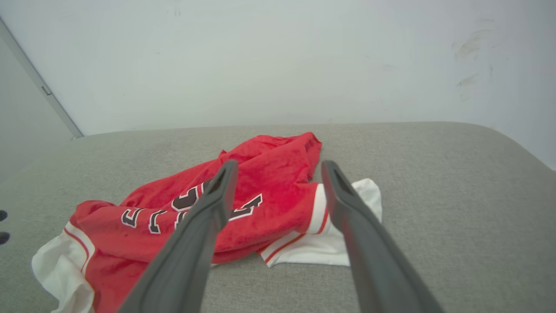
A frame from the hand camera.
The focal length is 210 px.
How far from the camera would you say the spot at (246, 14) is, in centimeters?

53.5

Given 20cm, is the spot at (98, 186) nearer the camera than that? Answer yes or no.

no

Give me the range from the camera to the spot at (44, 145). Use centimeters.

76.5

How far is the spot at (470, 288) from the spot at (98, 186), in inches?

21.0

